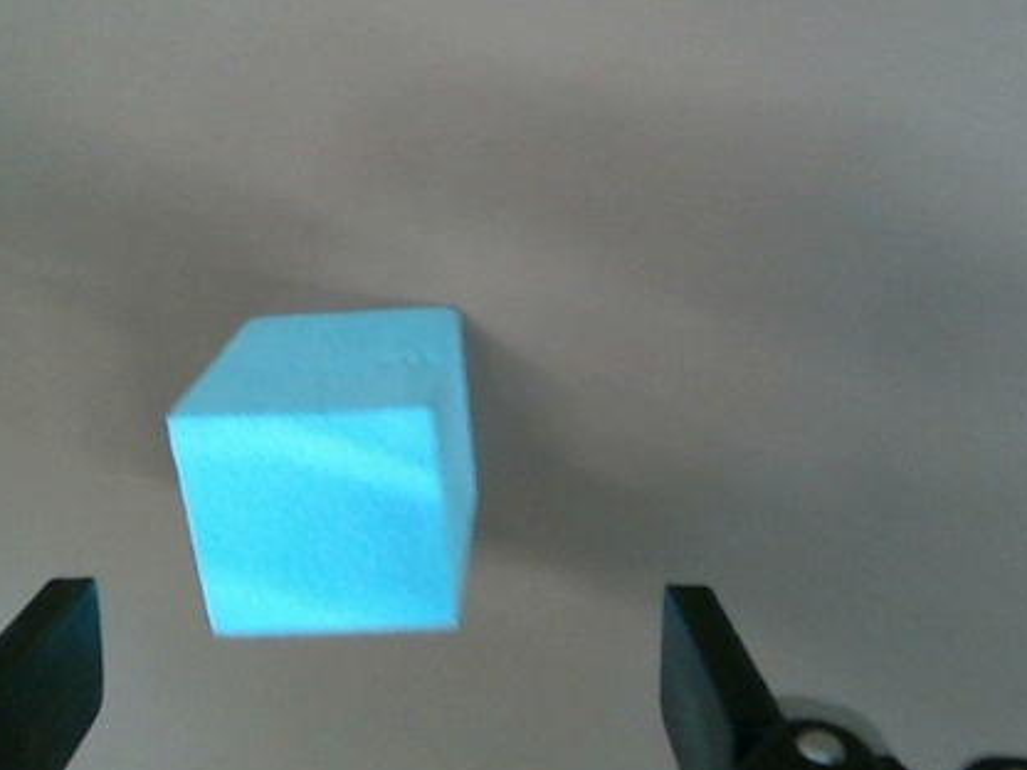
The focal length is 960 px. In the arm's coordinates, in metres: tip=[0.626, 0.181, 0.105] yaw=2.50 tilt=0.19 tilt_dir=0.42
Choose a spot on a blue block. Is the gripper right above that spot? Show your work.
Blue block: at (324, 445)
Going straight down, the gripper lands at: (421, 474)
Error right in the image ~ -0.021 m
Error up in the image ~ 0.007 m
Image right, in the arm's axes = (cos(yaw), sin(yaw)) = (cos(2.50), sin(2.50)) = (-0.801, 0.598)
Image up, in the arm's axes = (-sin(yaw), cos(yaw)) = (-0.598, -0.801)
Move = error right * image right + error up * image up = -0.021 * (-0.801, 0.598) + 0.007 * (-0.598, -0.801) = (0.013, -0.018) m
Goal = tip + move = (0.626, 0.181) + (0.013, -0.018) = (0.639, 0.163) m
Length of the move = sqrt(0.013**2 + (-0.018)**2) = 0.022 m
Lined up (within 0.02 m)? 0.022 >= 0.02, so no
